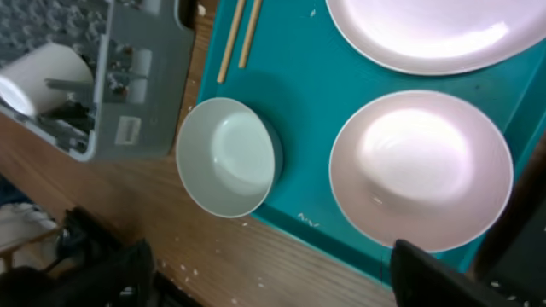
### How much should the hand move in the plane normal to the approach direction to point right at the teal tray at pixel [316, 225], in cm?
4.6 cm to the right and 11.9 cm down

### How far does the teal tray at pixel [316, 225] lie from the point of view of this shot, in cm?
about 28.9 cm

